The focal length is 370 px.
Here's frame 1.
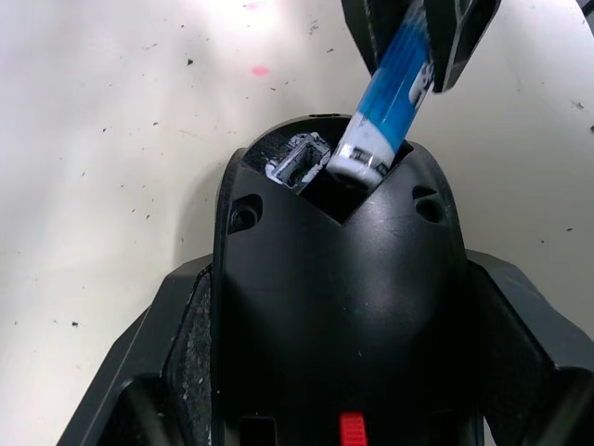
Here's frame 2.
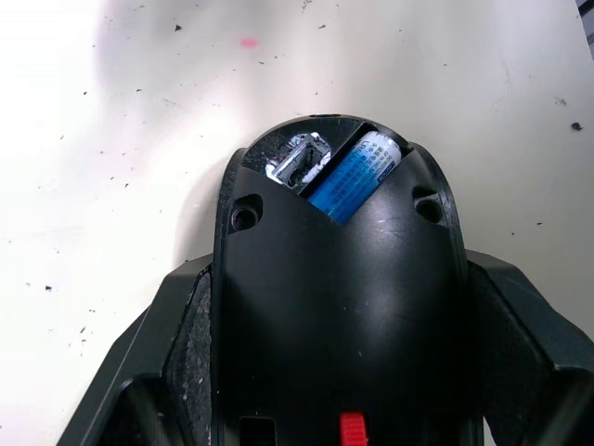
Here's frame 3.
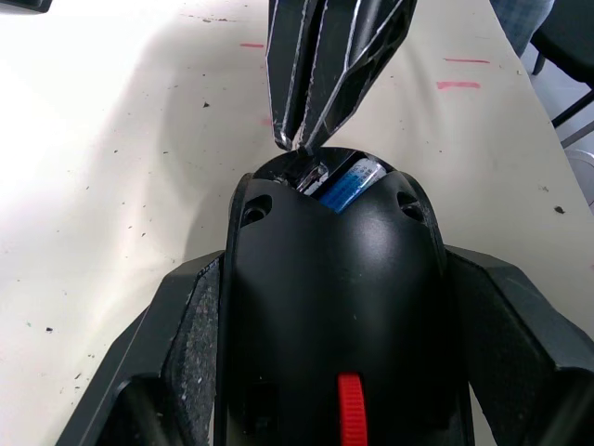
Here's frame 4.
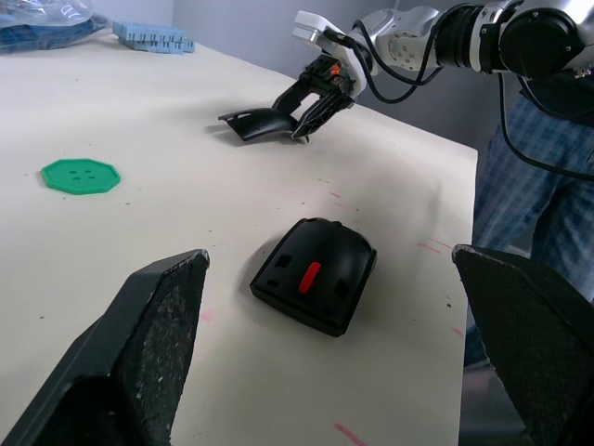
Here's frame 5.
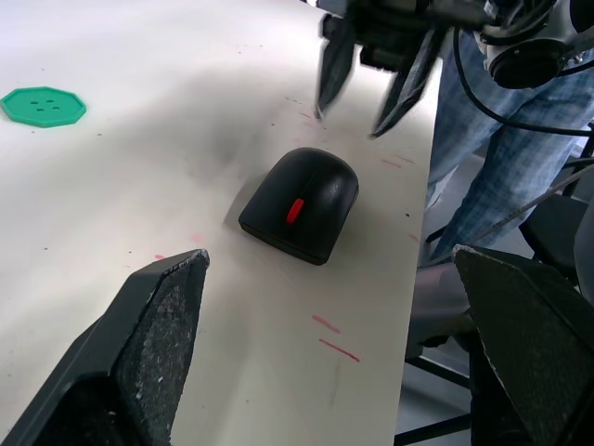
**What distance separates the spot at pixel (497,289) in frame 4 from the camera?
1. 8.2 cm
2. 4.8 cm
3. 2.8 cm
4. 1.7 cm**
1.

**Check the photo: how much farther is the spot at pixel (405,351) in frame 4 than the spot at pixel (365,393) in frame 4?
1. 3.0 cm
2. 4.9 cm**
1.

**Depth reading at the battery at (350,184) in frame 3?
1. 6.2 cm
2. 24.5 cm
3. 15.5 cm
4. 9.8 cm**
4.

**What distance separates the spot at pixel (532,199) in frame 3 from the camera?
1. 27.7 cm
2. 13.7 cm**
2.

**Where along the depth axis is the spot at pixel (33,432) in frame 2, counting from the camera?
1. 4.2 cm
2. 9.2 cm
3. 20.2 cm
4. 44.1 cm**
2.

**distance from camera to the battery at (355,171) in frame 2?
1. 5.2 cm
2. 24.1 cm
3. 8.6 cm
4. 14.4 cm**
3.

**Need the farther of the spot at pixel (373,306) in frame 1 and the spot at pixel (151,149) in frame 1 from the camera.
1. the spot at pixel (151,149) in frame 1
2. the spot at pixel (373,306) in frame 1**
1.

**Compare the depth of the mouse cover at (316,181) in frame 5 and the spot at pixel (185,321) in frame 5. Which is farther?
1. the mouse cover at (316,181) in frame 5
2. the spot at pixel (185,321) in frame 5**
1.

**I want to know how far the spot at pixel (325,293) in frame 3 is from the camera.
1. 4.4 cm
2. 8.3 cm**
2.

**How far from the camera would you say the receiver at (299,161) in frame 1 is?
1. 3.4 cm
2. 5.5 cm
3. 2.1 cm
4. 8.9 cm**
4.

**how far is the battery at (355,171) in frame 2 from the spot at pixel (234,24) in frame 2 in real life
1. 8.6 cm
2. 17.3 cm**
1.

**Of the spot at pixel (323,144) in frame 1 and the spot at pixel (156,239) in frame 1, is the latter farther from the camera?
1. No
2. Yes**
2.

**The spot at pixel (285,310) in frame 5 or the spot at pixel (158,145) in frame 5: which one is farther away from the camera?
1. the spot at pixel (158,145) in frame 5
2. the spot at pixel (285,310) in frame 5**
1.

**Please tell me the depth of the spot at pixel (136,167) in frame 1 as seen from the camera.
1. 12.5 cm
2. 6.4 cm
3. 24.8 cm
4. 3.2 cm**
1.

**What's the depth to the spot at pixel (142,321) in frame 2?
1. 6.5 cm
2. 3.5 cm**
1.

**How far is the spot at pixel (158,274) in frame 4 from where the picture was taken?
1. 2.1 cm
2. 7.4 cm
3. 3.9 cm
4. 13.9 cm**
2.

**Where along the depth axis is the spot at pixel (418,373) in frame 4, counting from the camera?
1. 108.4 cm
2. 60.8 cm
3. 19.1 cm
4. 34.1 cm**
3.

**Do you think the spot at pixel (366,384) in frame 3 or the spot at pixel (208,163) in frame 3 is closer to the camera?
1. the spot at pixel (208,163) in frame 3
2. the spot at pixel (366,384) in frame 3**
2.

